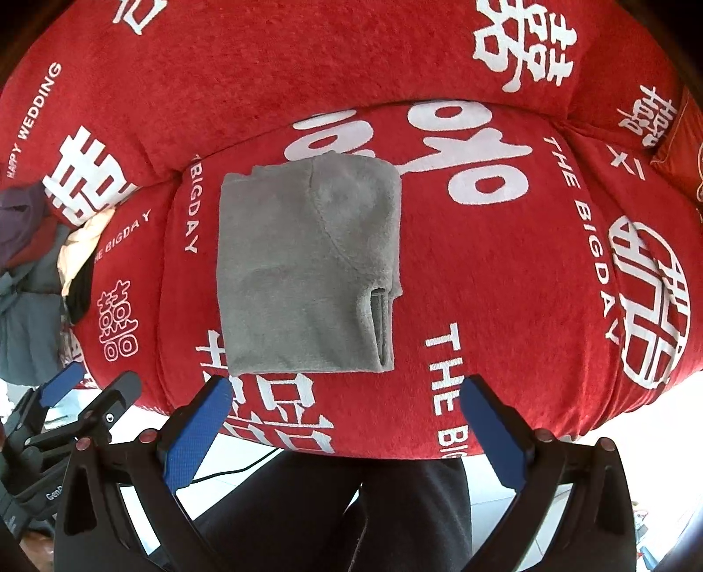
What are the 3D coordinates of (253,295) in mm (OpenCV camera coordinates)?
(-104, -3, 289)

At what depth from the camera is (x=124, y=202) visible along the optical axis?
1.536ft

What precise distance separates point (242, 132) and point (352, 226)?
0.256 meters

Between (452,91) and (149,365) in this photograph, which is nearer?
(452,91)

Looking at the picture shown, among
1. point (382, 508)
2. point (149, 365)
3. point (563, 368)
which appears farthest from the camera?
point (149, 365)

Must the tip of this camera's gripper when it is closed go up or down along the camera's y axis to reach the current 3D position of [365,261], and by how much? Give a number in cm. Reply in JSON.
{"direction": "up", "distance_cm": 7.3}

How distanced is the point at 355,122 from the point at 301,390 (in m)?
0.377

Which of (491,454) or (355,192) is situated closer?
(491,454)

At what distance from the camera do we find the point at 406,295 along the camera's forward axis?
0.297 metres

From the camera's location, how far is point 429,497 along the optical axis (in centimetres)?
31.1

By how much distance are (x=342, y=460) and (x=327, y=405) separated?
0.199 metres

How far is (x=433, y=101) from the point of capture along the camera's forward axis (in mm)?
310

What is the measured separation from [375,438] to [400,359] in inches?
4.50

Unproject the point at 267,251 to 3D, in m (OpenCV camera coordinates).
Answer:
(-0.090, -0.053, 0.295)

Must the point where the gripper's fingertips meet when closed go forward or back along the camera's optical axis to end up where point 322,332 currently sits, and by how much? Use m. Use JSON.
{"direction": "forward", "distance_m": 0.145}

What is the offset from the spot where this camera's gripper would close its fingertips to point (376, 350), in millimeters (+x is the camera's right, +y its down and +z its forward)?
(27, 14, 128)

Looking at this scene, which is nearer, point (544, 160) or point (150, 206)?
point (544, 160)

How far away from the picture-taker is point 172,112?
271 millimetres

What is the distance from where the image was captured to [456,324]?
28.1 cm

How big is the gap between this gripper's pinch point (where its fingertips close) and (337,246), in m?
0.170

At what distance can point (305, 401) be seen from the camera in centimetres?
32.4

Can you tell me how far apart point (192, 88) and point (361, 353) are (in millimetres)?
410

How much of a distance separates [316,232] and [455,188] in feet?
0.587

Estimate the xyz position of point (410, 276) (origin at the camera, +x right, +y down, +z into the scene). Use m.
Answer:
(0.071, -0.024, 0.298)

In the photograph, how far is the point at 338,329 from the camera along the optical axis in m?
0.268

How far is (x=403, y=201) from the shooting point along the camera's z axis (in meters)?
0.308

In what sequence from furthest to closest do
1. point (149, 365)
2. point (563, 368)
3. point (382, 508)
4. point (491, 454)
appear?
point (149, 365) → point (382, 508) → point (563, 368) → point (491, 454)
